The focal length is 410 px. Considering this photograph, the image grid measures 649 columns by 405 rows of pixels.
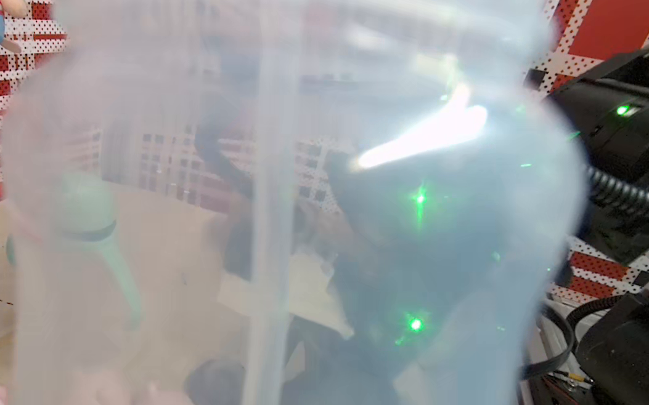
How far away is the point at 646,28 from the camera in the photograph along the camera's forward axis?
23.68 inches

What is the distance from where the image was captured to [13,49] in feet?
1.82

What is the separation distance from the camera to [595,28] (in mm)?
610

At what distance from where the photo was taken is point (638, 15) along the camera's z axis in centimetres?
59.9

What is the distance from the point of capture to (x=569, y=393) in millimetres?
477

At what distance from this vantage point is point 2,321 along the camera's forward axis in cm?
34.7
